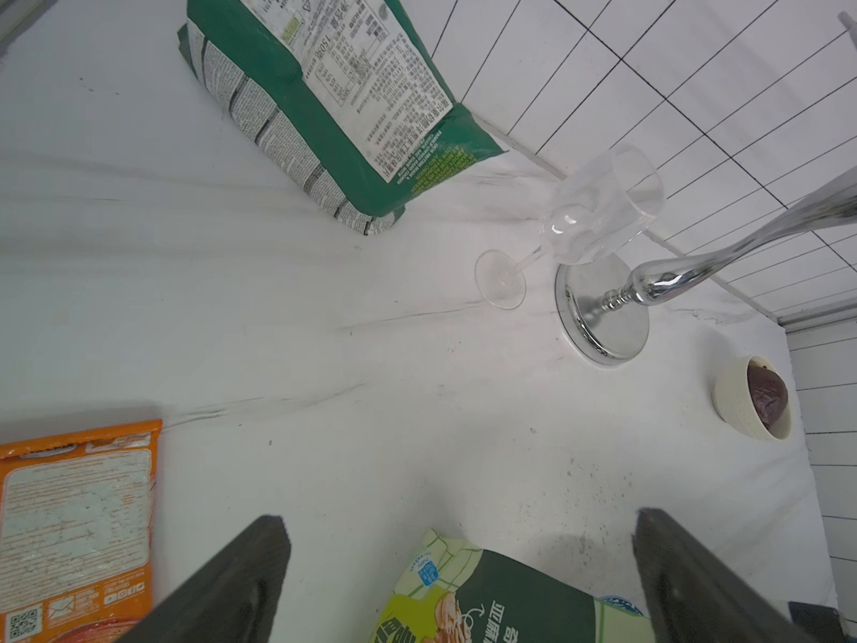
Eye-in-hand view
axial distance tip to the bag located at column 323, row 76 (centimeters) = 24
